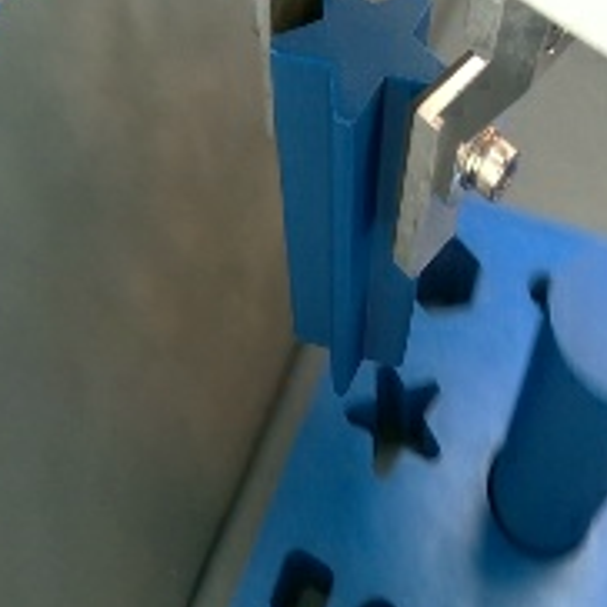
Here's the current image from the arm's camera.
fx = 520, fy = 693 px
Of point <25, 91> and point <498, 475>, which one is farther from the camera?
point <25, 91>

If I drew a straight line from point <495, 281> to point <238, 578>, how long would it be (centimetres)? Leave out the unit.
17.6

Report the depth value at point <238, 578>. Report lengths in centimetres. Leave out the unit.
27.0

